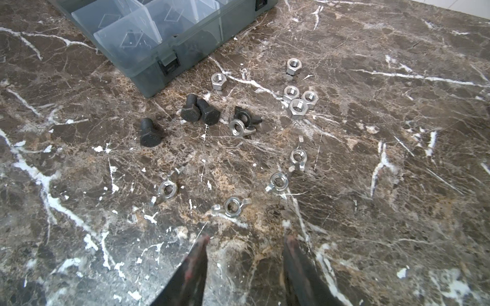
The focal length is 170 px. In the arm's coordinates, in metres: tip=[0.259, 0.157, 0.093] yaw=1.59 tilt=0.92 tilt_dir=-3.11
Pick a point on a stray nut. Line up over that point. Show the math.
Stray nut: at (298, 106)
Spot straight below the gripper: (245, 246)
Offset right in the image: about 0.070 m
Offset up in the image: about 0.157 m
Image right, in the arm's axes = (cos(yaw), sin(yaw)) = (cos(1.59), sin(1.59)) = (-0.019, 1.000)
Image up, in the arm's axes = (-sin(yaw), cos(yaw)) = (-1.000, -0.019)
Move = offset right * image right + offset up * image up = 0.070 * (-0.019, 1.000) + 0.157 * (-1.000, -0.019) = (-0.158, 0.067) m
Target = tip + move = (0.259, 0.157) + (-0.158, 0.067) = (0.101, 0.224) m
Length of the move = sqrt((-0.158)^2 + 0.067^2) = 0.172 m
Lined up already (within 0.02 m)? 0.172 >= 0.02, so no
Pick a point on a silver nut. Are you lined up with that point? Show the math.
Silver nut: at (293, 64)
Spot straight below the gripper: (245, 246)
Offset right in the image: about 0.070 m
Offset up in the image: about 0.229 m
Image right, in the arm's axes = (cos(yaw), sin(yaw)) = (cos(1.59), sin(1.59)) = (-0.019, 1.000)
Image up, in the arm's axes = (-sin(yaw), cos(yaw)) = (-1.000, -0.019)
Move = offset right * image right + offset up * image up = 0.070 * (-0.019, 1.000) + 0.229 * (-1.000, -0.019) = (-0.230, 0.066) m
Target = tip + move = (0.259, 0.157) + (-0.230, 0.066) = (0.029, 0.223) m
Length of the move = sqrt((-0.230)^2 + 0.066^2) = 0.239 m
Lined up (within 0.02 m)? 0.239 >= 0.02, so no
